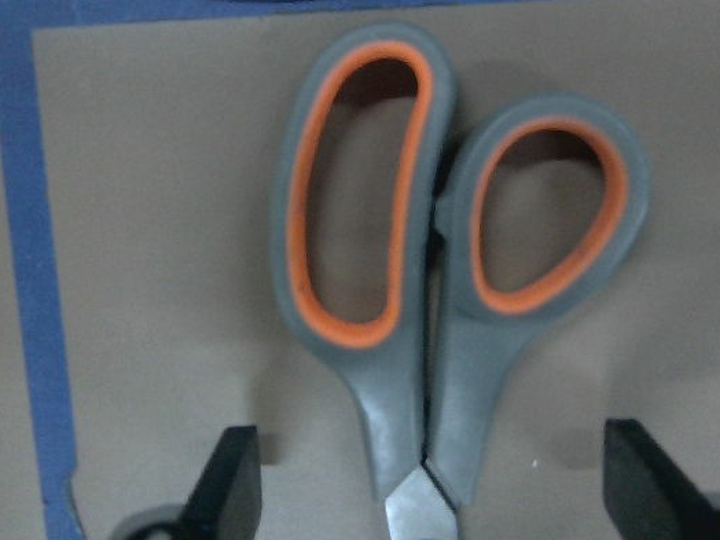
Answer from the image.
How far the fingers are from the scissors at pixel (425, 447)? 1.7 cm.
